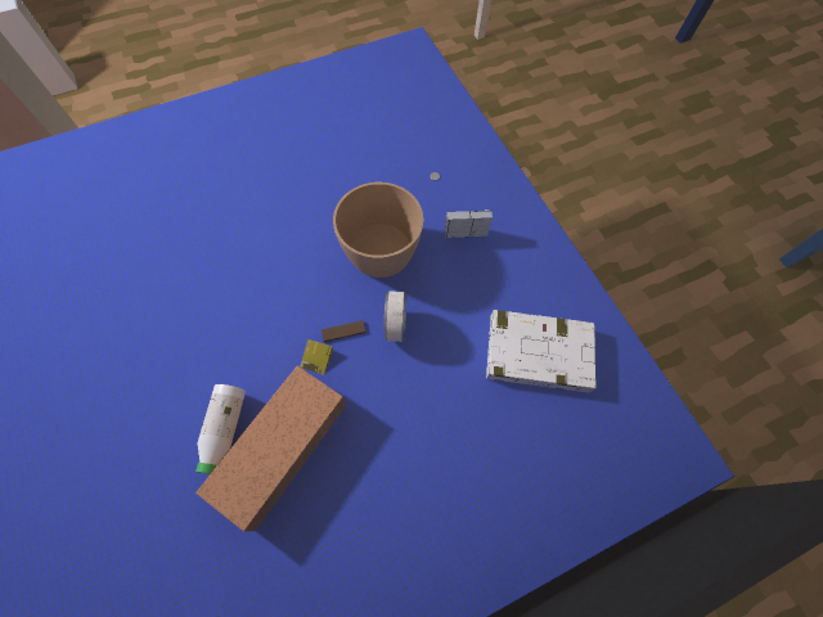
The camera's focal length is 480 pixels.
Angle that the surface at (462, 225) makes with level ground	89°
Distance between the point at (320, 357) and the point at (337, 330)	5.7 cm
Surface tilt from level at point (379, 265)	82°
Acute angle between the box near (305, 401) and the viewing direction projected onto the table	31°
